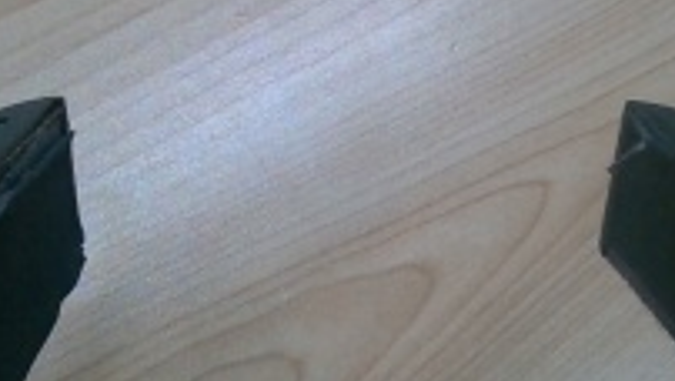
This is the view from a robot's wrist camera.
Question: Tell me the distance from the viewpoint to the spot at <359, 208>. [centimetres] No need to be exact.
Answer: 16

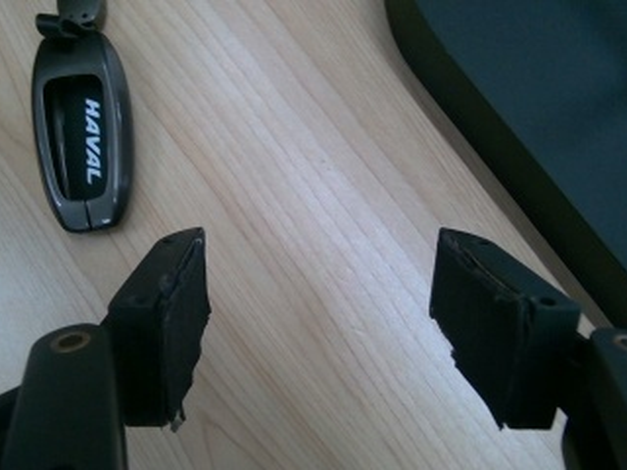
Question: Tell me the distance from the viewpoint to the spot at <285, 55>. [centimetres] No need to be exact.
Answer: 20

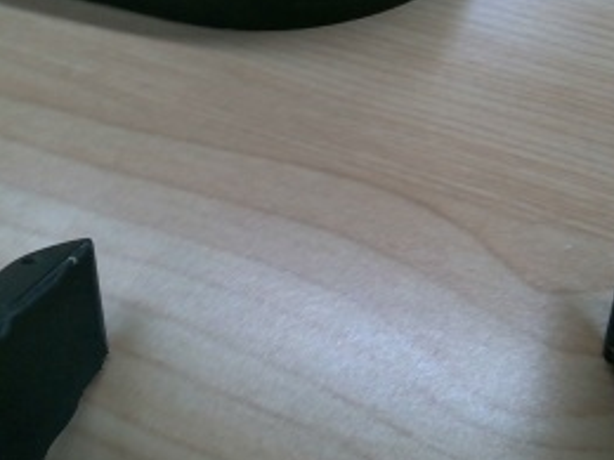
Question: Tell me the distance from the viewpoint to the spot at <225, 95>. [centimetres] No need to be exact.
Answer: 12

